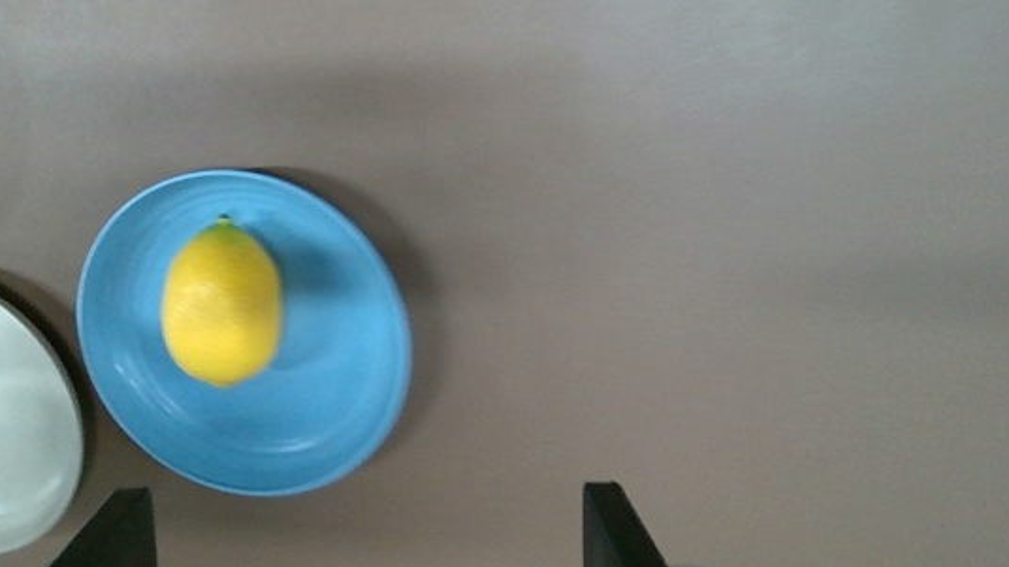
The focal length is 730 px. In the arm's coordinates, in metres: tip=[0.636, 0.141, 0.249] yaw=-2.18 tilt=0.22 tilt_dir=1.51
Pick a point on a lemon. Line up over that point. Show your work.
Lemon: at (219, 315)
Spot straight below the gripper: (478, 235)
Gap right in the picture ≈ -0.123 m
Gap up in the picture ≈ -0.028 m
Picture right, in the arm's axes = (cos(yaw), sin(yaw)) = (cos(-2.18), sin(-2.18)) = (-0.572, -0.820)
Picture up, in the arm's axes = (-sin(yaw), cos(yaw)) = (0.820, -0.572)
Move = gap right × picture right + gap up × picture up = -0.123 × (-0.572, -0.820) + (-0.028) × (0.820, -0.572) = (0.047, 0.117) m
New position = tip + move = (0.636, 0.141) + (0.047, 0.117) = (0.683, 0.258) m
Length of the move = √(0.047² + 0.117²) = 0.126 m
Lined up before the move (within 0.02 m)? 0.126 ≥ 0.02, so no
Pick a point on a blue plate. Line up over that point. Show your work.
Blue plate: at (287, 432)
Spot straight below the gripper: (478, 235)
Gap right in the picture ≈ -0.113 m
Gap up in the picture ≈ -0.121 m
Picture right, in the arm's axes = (cos(yaw), sin(yaw)) = (cos(-2.18), sin(-2.18)) = (-0.572, -0.820)
Picture up, in the arm's axes = (-sin(yaw), cos(yaw)) = (0.820, -0.572)
Move = gap right × picture right + gap up × picture up = -0.113 × (-0.572, -0.820) + (-0.121) × (0.820, -0.572) = (-0.035, 0.162) m
New position = tip + move = (0.636, 0.141) + (-0.035, 0.162) = (0.601, 0.303) m
Length of the move = √((-0.035)² + 0.162²) = 0.166 m
Lined up before the move (within 0.02 m)? 0.166 ≥ 0.02, so no
